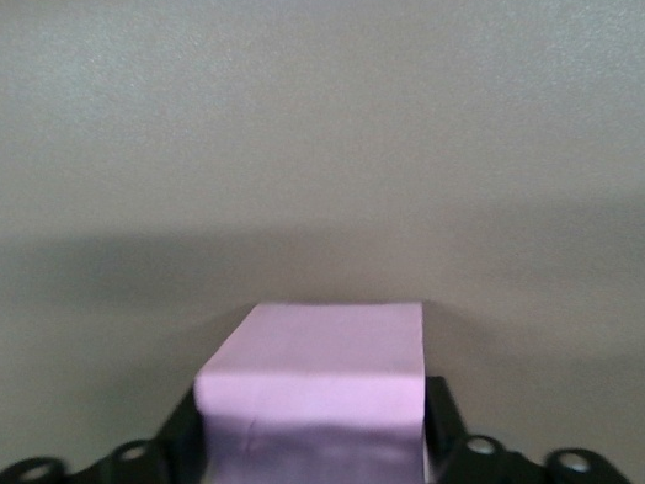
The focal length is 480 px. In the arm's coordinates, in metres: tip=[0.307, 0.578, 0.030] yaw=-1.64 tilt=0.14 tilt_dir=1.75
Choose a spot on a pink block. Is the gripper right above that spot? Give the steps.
Pink block: pixel (312, 403)
Where the gripper would land: (321, 393)
Offset right in the image: about 0.004 m
Offset up in the image: about 0.015 m (measured in the arm's xy plane; from this camera angle, the point appears below the landing spot)
Image right, in the arm's axes = (cos(yaw), sin(yaw)) = (cos(-1.64), sin(-1.64)) = (-0.069, -0.998)
Image up, in the arm's axes = (-sin(yaw), cos(yaw)) = (0.998, -0.069)
Move = offset right * image right + offset up * image up = 0.004 * (-0.069, -0.998) + 0.015 * (0.998, -0.069) = (0.015, -0.005) m
Target = tip + move = (0.307, 0.578) + (0.015, -0.005) = (0.322, 0.573) m
Distance to move = sqrt(0.015^2 + (-0.005)^2) = 0.016 m
Lined up (within 0.02 m)? 0.016 < 0.02, so yes
